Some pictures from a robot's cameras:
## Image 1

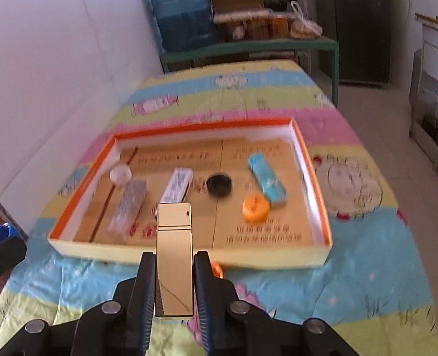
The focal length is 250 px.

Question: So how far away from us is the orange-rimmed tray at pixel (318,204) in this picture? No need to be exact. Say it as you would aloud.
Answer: Two hundred forty-six millimetres

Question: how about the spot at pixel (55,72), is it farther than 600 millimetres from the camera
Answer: No

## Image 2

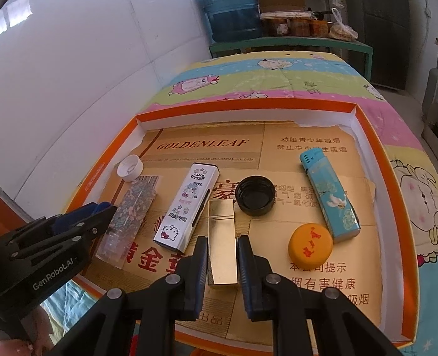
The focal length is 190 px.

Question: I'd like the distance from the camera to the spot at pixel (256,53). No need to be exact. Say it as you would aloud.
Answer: Five hundred sixteen millimetres

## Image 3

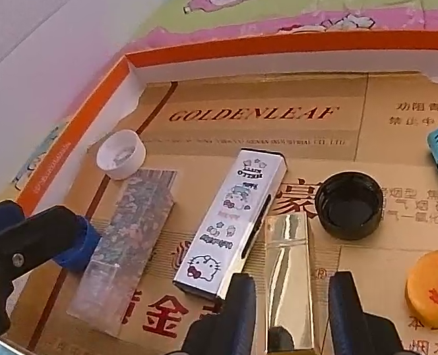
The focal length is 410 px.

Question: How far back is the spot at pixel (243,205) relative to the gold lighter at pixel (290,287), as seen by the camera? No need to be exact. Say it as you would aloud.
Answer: Forty-one millimetres

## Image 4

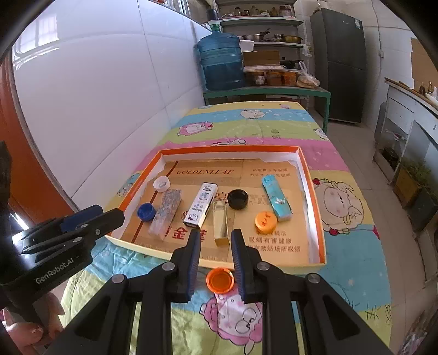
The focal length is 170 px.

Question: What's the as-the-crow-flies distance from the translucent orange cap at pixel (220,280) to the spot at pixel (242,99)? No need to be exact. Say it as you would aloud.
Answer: One thousand one hundred sixty-nine millimetres

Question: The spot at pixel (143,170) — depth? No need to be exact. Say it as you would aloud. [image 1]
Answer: Three hundred fifty-nine millimetres

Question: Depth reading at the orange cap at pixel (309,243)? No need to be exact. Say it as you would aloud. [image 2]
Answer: One hundred six millimetres

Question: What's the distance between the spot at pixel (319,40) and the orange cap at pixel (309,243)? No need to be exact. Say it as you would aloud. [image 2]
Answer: Nine hundred forty-five millimetres

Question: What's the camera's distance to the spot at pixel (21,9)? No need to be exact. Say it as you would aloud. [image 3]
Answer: Three hundred fifteen millimetres

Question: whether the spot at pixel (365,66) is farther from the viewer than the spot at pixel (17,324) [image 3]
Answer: Yes

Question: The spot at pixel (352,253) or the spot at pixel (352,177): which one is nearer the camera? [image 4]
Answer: The spot at pixel (352,253)

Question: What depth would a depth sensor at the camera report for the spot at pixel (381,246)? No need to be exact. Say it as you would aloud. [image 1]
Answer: Two hundred twenty millimetres

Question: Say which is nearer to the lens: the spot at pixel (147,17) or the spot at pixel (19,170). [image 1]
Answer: The spot at pixel (19,170)

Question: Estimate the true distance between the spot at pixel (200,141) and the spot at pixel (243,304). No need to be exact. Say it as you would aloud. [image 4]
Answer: Three hundred eighty-four millimetres

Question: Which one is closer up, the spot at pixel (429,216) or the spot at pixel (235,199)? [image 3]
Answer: The spot at pixel (429,216)

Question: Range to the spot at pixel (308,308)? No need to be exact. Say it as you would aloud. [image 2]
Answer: Fifty-eight millimetres

